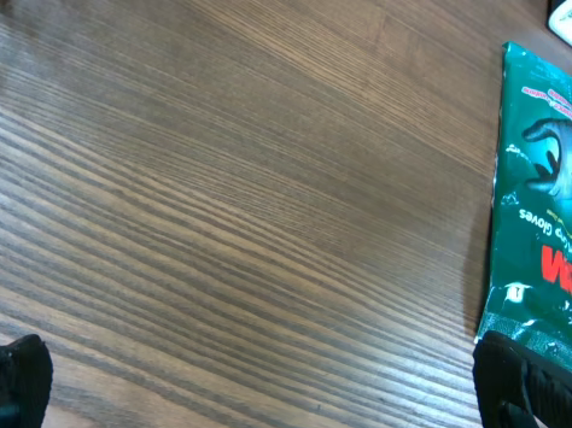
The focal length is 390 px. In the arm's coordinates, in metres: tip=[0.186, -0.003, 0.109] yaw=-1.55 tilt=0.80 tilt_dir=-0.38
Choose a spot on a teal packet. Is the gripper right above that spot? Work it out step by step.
Teal packet: pixel (548, 293)
Spot straight below the gripper: (179, 337)
Error right in the image ≈ 0.294 m
Error up in the image ≈ 0.033 m
Image right, in the arm's axes = (cos(yaw), sin(yaw)) = (cos(-1.55), sin(-1.55)) = (0.021, -1.000)
Image up, in the arm's axes = (-sin(yaw), cos(yaw)) = (1.000, 0.021)
Move = error right × image right + error up × image up = 0.294 × (0.021, -1.000) + 0.033 × (1.000, 0.021) = (0.039, -0.293) m
Goal = tip + move = (0.186, -0.003) + (0.039, -0.293) = (0.225, -0.296) m
Length of the move = √(0.039² + (-0.293)²) = 0.296 m
Lined up (within 0.02 m)? 0.296 ≥ 0.02, so no
